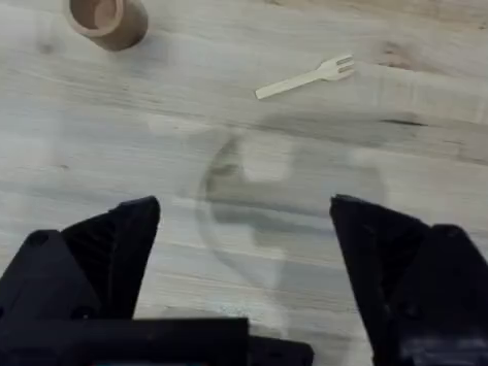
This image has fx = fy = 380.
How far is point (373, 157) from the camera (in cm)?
42.6
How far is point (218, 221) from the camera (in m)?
0.44
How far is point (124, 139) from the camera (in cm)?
42.7
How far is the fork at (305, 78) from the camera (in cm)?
41.7
